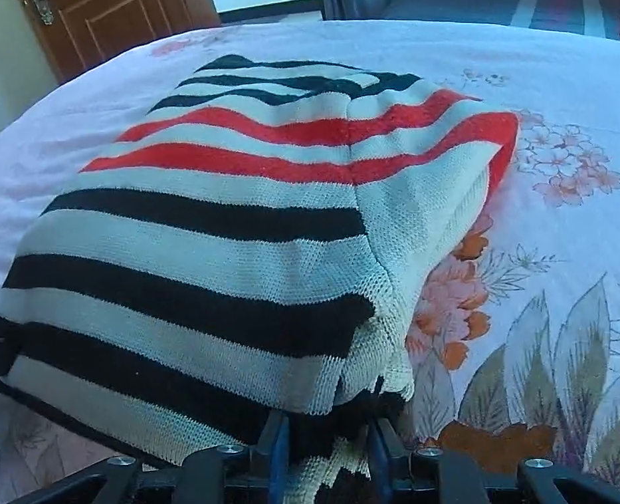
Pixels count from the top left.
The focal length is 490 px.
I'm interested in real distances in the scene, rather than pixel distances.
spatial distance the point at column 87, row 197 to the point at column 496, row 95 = 26.1 centimetres
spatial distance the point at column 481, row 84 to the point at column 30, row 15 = 207.6 centimetres
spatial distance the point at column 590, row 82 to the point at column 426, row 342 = 25.5 centimetres
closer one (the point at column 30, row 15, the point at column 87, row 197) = The point at column 87, row 197
